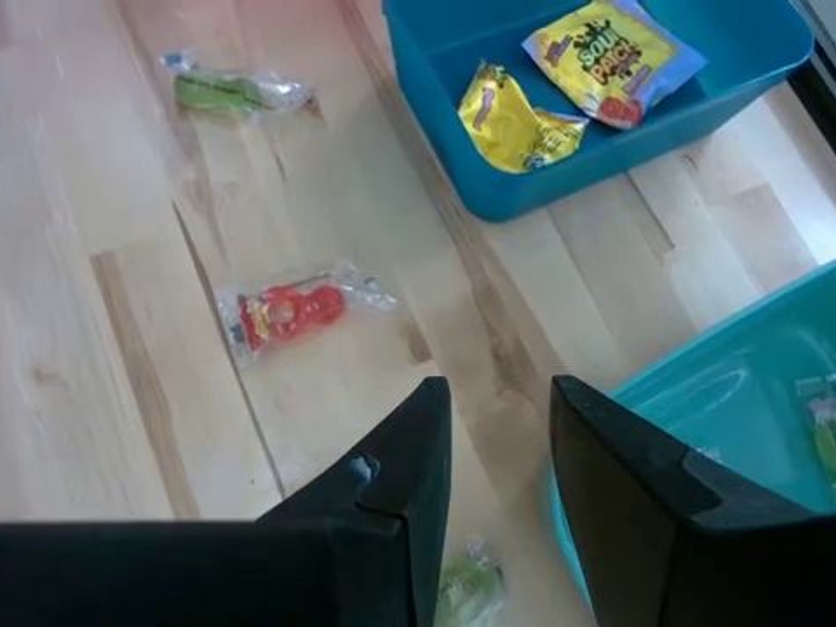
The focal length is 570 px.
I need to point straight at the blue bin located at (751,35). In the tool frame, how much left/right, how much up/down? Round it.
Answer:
Aligning the claw with the blue bin located at (751,35) in the gripper frame takes 14 centimetres to the right and 9 centimetres up.
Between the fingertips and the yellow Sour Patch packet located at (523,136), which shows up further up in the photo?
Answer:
The yellow Sour Patch packet located at (523,136) is further up in the photo.
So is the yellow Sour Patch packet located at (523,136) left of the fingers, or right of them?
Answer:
Hmm, right.
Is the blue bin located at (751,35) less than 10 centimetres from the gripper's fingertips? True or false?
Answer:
false
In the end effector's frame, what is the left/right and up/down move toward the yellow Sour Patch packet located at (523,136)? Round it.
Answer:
Move the gripper 2 centimetres to the right and 4 centimetres up.
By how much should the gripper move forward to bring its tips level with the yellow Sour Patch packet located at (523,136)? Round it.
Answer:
21 centimetres in the pointing direction.
